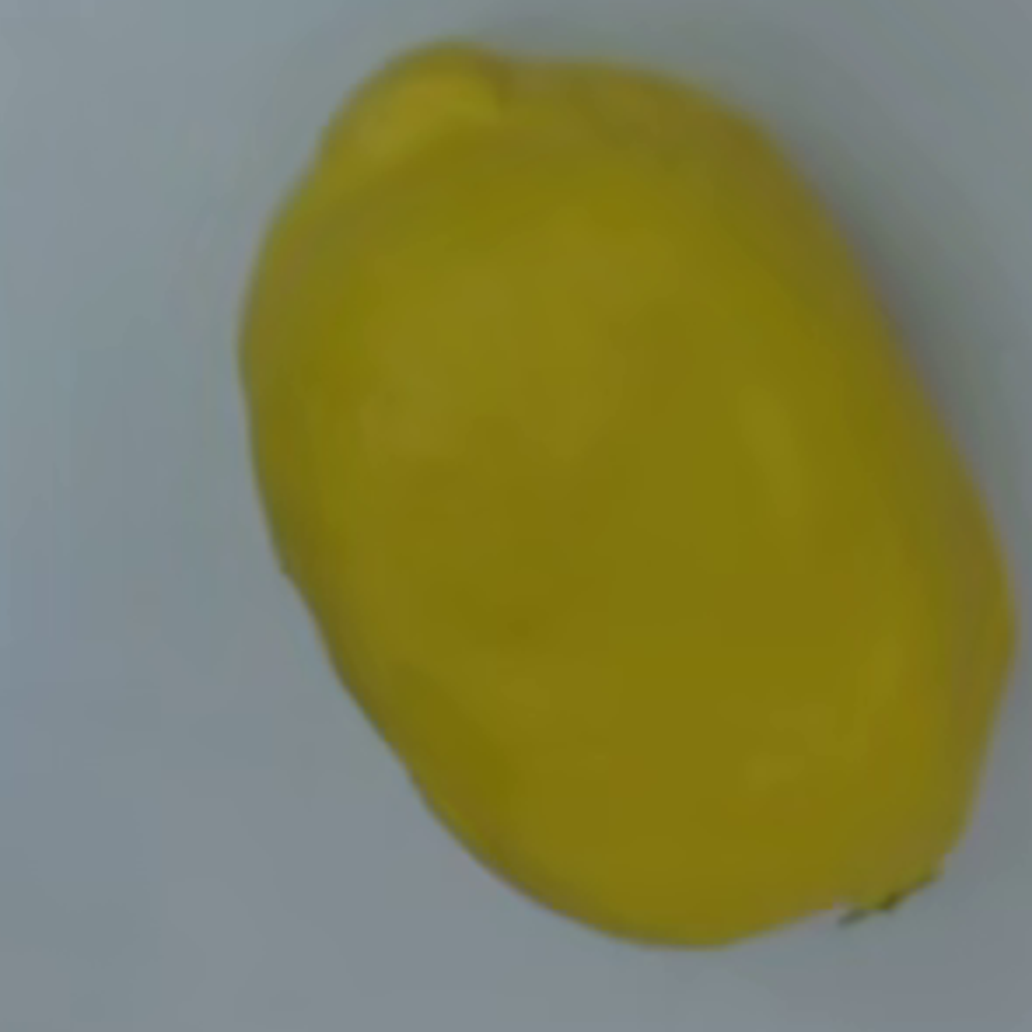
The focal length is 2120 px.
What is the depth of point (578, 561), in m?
0.181
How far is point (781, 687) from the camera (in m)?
0.187
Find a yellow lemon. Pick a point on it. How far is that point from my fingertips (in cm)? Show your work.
Where the fingertips would meet: at (436, 827), depth ≈ 12.0 cm
Yellow lemon: at (631, 505), depth ≈ 18.1 cm
Forward = object depth - fingertip depth = 18.1 - 12.0 = 6.1 cm
Right of the fingertips ≈ 1.8 cm
Down from the fingertips ≈ -1.2 cm
Straight-line distance = √(forward² + right² + down²) = √(6.1² + 1.8² + (-1.2)²) = 6.5 cm
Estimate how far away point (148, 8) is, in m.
0.224
